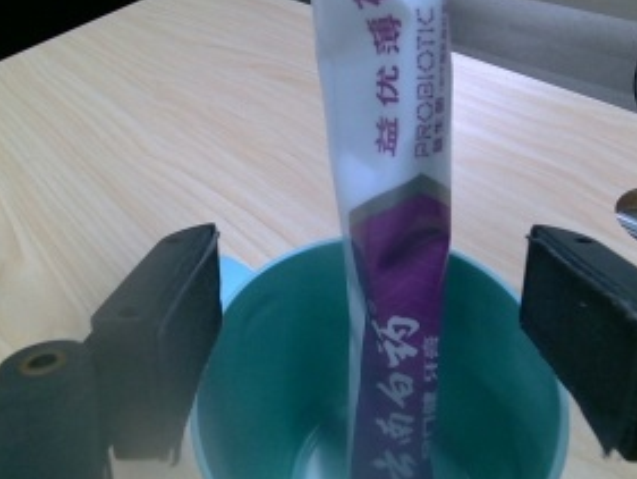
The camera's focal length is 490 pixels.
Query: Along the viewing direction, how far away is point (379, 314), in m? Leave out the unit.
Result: 0.115
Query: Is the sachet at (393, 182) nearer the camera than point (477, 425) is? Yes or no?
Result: yes
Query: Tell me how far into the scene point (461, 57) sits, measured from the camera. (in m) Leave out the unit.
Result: 0.395
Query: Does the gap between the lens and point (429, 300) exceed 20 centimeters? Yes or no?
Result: no
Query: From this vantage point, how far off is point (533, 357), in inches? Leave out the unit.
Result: 4.1
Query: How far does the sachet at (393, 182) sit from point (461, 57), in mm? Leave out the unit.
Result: 336
